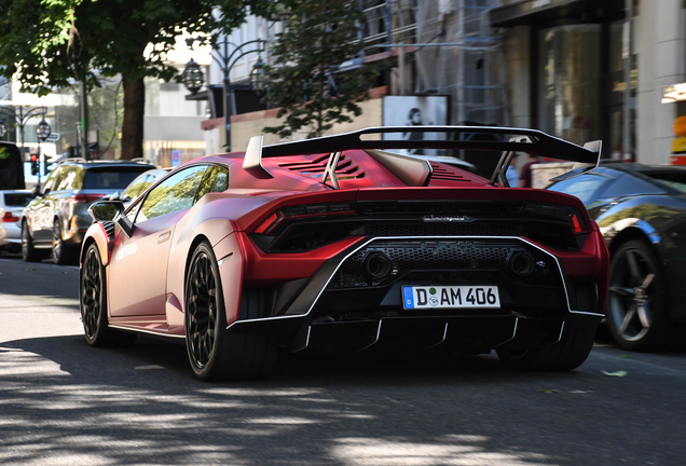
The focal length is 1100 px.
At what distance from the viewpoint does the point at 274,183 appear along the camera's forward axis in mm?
5770

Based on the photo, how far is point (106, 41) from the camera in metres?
26.6

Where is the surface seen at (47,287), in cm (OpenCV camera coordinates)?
(-360, 67, 1343)

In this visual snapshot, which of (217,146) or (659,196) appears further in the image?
(217,146)

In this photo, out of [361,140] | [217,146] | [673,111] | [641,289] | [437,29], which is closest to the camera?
[361,140]

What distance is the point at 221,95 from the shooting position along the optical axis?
40.8m

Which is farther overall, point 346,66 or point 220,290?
point 346,66

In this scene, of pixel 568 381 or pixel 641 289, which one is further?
pixel 641 289

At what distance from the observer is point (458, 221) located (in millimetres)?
5352

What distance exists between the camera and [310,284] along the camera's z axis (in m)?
5.18

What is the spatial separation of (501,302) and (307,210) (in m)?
1.07

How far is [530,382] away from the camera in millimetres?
5754

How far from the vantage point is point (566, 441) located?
4281 millimetres

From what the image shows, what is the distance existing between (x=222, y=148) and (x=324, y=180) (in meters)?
28.7

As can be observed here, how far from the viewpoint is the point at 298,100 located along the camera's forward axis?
65.7ft

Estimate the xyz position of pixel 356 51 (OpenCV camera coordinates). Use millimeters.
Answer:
(246, -3321, 20094)

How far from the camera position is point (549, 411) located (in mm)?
4898

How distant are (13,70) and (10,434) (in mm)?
23945

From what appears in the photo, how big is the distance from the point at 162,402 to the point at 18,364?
73.2 inches

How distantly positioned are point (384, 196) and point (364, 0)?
75.2ft

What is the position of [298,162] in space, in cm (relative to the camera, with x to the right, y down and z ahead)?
(-25, -40, 618)

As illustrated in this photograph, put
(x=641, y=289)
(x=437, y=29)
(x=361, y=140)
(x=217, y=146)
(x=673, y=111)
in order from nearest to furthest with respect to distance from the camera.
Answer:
(x=361, y=140) < (x=641, y=289) < (x=673, y=111) < (x=437, y=29) < (x=217, y=146)

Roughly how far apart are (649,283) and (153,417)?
3.97 meters
